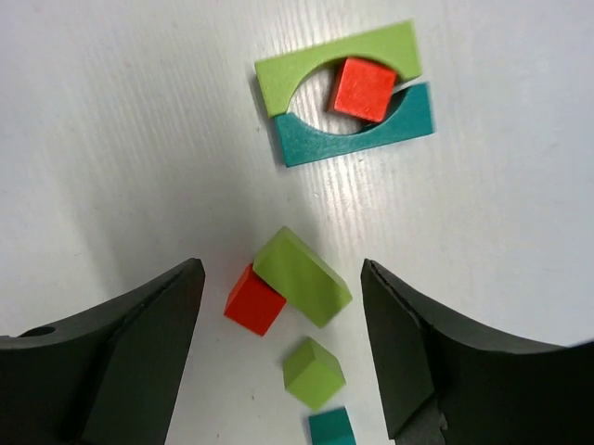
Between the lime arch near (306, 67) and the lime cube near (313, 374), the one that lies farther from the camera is the lime cube.
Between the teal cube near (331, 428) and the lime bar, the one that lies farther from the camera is the teal cube.
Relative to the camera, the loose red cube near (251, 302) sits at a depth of 19 cm.
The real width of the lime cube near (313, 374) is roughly 3 cm.
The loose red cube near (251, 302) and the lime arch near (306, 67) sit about 12 cm from each other.
